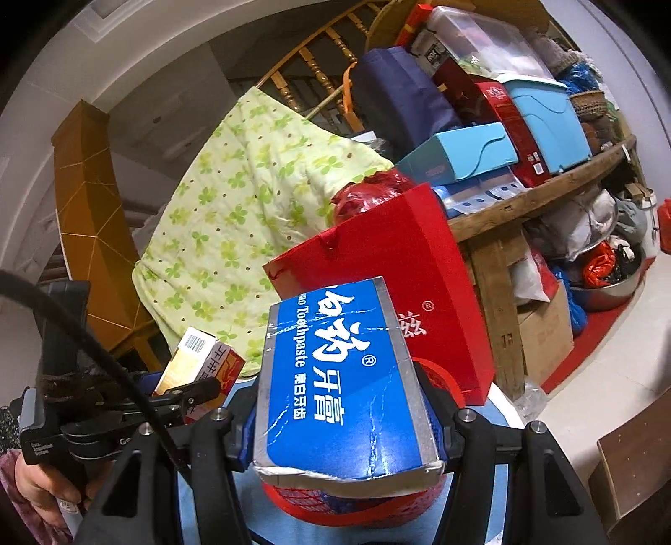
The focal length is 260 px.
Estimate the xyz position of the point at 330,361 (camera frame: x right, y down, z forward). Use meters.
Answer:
(-0.004, 0.026, 0.098)

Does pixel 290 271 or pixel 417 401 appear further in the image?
pixel 290 271

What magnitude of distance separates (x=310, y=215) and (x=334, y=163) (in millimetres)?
191

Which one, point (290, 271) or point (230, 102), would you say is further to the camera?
point (230, 102)

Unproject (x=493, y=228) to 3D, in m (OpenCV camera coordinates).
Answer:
(0.344, -0.150, 0.488)

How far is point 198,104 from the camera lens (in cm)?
201.9

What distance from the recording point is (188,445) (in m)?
0.06

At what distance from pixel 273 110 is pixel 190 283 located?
3.266ft

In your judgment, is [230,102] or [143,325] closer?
[143,325]

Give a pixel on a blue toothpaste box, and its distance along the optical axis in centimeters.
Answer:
[339,385], 9.0 centimeters

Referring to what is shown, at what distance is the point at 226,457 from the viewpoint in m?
0.06

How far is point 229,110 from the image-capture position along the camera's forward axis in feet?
8.09

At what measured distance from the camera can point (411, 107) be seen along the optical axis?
20.63 inches

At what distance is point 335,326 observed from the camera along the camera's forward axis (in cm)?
11.3

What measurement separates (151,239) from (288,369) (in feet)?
5.17

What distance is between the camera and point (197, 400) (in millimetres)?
164

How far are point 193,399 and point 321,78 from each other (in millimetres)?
1728

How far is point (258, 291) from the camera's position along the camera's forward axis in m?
1.21
